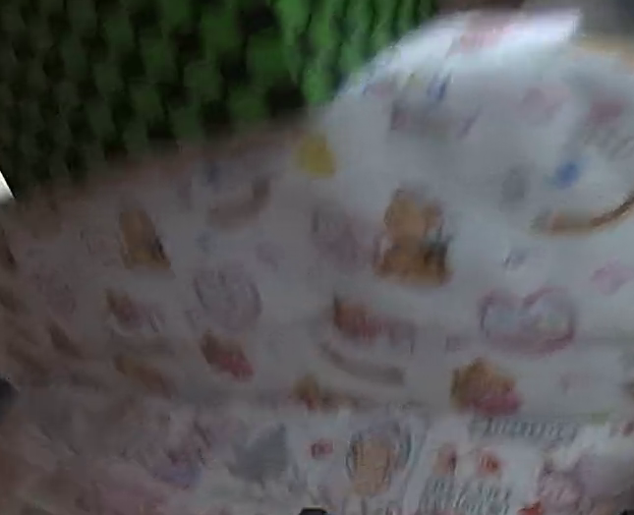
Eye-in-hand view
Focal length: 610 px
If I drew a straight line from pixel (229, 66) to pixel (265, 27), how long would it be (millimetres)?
18 mm.
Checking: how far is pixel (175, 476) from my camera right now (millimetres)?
266 mm.
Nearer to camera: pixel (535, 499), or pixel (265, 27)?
Pixel (265, 27).
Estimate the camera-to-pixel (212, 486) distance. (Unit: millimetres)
252 mm.
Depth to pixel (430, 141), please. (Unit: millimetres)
184 mm.
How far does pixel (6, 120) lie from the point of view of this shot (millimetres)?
235 mm.
